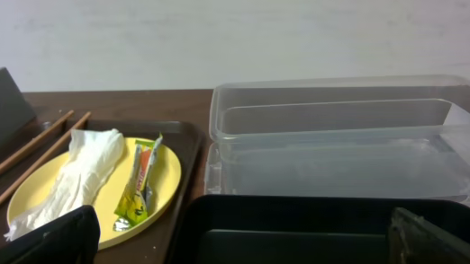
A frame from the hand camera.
Suppose the right side of the image were blacked out. Would the part of the pale-yellow plate at 30,195 be hidden? No
In a left-to-right mirrored copy of this picture, which half holds the part of the pale-yellow plate at 30,195: left or right? Right
